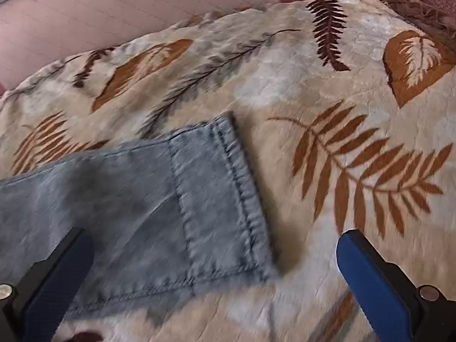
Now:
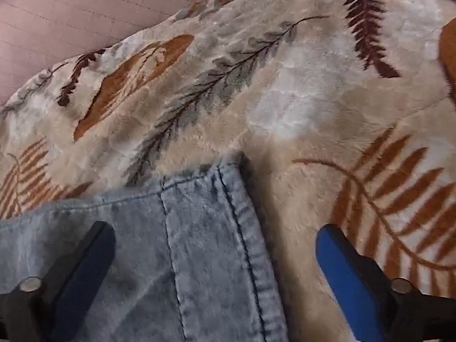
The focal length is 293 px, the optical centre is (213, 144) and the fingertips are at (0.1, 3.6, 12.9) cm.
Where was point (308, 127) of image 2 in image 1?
[279, 98]
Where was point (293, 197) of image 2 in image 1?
[268, 141]
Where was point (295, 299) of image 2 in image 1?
[271, 206]
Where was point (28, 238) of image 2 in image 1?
[51, 179]
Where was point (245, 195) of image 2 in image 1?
[235, 137]
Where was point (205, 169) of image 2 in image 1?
[205, 122]
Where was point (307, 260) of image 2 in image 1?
[278, 180]
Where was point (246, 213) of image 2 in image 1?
[235, 148]
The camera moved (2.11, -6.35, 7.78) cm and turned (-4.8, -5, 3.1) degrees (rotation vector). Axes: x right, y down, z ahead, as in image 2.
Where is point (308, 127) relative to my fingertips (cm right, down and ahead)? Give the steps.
Same point in image 1: (279, 98)
Lens distortion: small
Corrected for the turn = (279, 98) rotated by (4.8, 5, -3.1) degrees = (305, 67)
Parallax in y = 67 - 127 = -60 px
Pixels from centre = 67 - 144 = -77 px
Depth = (focal length * move down - pixels from centre * move ahead) / parallax = (293 * (-6.35) - (-77) * 7.78) / (-60) = (-1860.55 - (-599.06)) / (-60) = -1261.49 / (-60) = 21.0 cm
Right of the camera ~ 7.1 cm
Down from the camera ~ -1.2 cm
From the fingertips = (right, down, depth) - fingertips = (7.1, -1.2, 21.0) - (0.1, 3.6, 12.9) = (7.0, -4.8, 8.1) cm
Between the fingers? no
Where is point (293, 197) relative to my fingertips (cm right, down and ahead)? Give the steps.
Same point in image 1: (268, 141)
Lens distortion: small
Corrected for the turn = (268, 141) rotated by (4.8, 5, -3.1) degrees = (294, 112)
Parallax in y = 112 - 197 = -85 px
Pixels from centre = 112 - 144 = -32 px
Depth = (focal length * move down - pixels from centre * move ahead) / parallax = (293 * (-6.35) - (-32) * 7.78) / (-85) = (-1860.55 - (-248.96)) / (-85) = -1611.59 / (-85) = 19.0 cm
Right of the camera ~ 5.4 cm
Down from the camera ~ 3.6 cm
From the fingertips = (right, down, depth) - fingertips = (5.4, 3.6, 19.0) - (0.1, 3.6, 12.9) = (5.3, 0.0, 6.1) cm
Between the fingers? no
